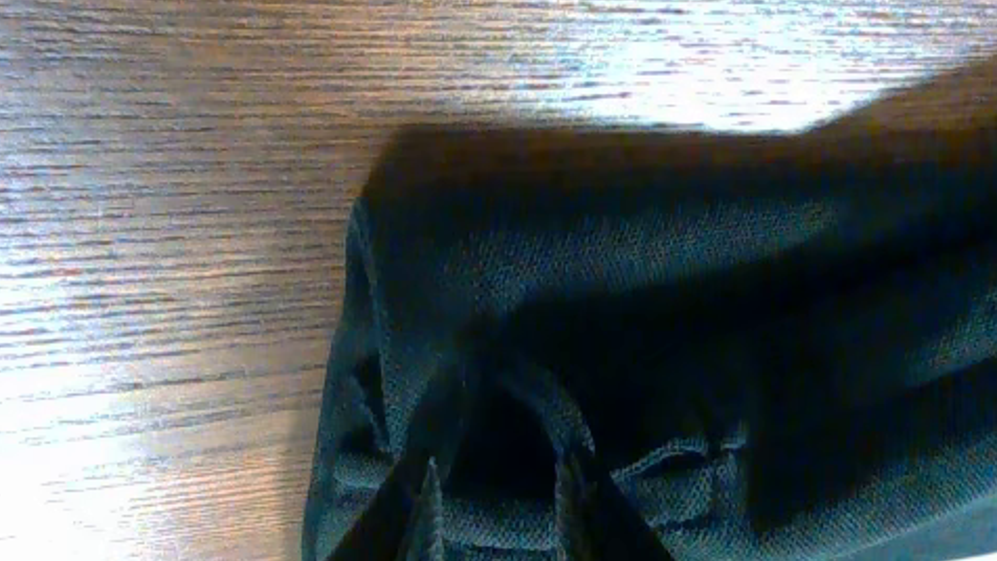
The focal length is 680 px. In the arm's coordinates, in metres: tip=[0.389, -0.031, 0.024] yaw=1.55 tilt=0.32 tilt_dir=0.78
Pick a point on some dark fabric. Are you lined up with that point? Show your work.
Dark fabric: at (853, 350)
Where the gripper would land: (468, 358)
Error right in the image ≈ 0.076 m
Error up in the image ≈ -0.014 m
Image right, in the arm's axes = (cos(yaw), sin(yaw)) = (cos(1.55), sin(1.55)) = (0.021, 1.000)
Image up, in the arm's axes = (-sin(yaw), cos(yaw)) = (-1.000, 0.021)
Move = error right × image right + error up × image up = 0.076 × (0.021, 1.000) + (-0.014) × (-1.000, 0.021) = (0.016, 0.076) m
Target = tip + move = (0.389, -0.031) + (0.016, 0.076) = (0.405, 0.045) m
Distance to move = √(0.016² + 0.076²) = 0.078 m
Lined up (within 0.02 m)? 0.078 ≥ 0.02, so no
